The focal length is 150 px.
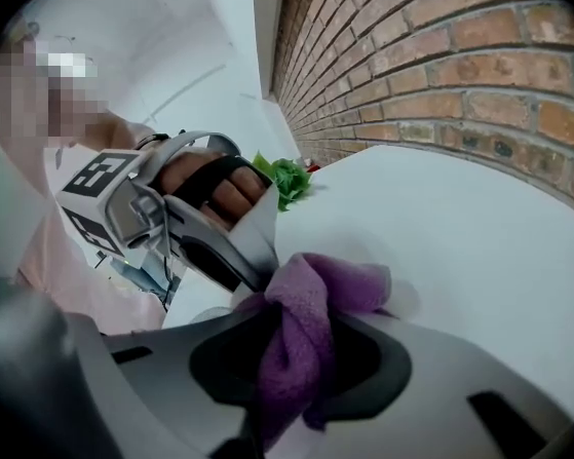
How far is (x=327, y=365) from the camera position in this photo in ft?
0.228

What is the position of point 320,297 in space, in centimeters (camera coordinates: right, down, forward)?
(2.0, 4.2, 8.8)

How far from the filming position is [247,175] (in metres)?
0.117

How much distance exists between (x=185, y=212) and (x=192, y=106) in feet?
8.398

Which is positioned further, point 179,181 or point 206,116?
point 206,116

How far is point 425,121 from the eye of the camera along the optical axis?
21.0 centimetres

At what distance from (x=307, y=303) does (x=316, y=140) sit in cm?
117.1

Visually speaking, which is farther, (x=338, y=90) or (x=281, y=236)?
(x=338, y=90)

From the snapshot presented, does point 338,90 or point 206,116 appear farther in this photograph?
point 206,116

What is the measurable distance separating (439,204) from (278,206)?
275 millimetres

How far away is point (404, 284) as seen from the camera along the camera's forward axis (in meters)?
0.103

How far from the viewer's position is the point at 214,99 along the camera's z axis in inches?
64.59

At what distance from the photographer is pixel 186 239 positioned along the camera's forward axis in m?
0.102

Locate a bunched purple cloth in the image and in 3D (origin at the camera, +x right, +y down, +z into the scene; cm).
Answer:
(307,321), at (1.1, 5.2, 7.8)

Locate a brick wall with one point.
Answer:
[467, 80]

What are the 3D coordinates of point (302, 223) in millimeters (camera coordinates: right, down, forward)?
(25, -10, 250)

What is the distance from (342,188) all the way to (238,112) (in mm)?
2257

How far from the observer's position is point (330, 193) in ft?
0.948

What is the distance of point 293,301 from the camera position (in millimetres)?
83
